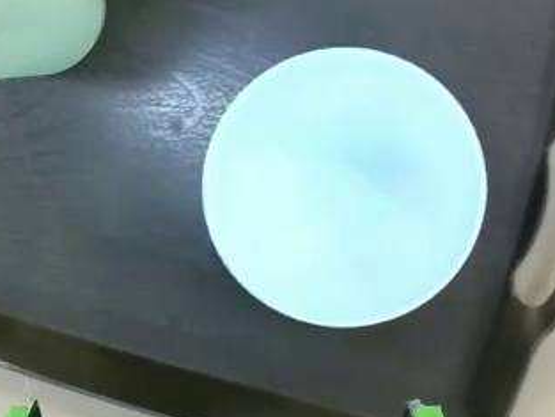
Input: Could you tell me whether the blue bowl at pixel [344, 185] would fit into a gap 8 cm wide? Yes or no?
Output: No
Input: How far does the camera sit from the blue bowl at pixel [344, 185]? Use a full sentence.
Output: The distance from the camera to the blue bowl at pixel [344, 185] is 252 mm.
